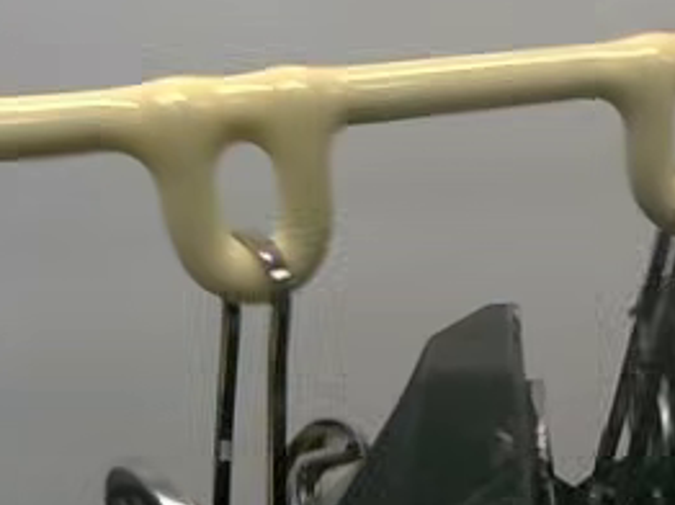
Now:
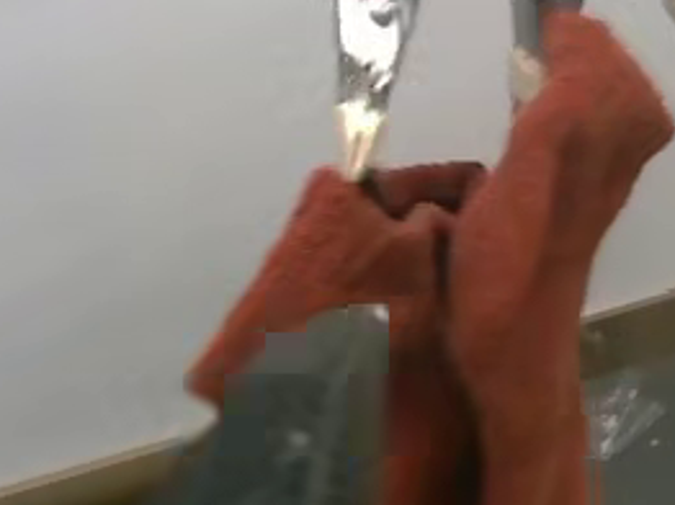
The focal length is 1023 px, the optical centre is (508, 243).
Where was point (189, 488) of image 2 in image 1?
on the gripper
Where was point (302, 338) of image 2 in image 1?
on the gripper
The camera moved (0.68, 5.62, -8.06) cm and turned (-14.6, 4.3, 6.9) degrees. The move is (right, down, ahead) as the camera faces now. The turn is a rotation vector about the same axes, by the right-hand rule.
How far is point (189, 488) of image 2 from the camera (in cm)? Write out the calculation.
In image 1: it moves with the camera, so can't triangulate
Depth by eye ≈ 6.8 cm
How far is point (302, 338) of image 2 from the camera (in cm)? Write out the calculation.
In image 1: it moves with the camera, so can't triangulate
Depth by eye ≈ 8.5 cm
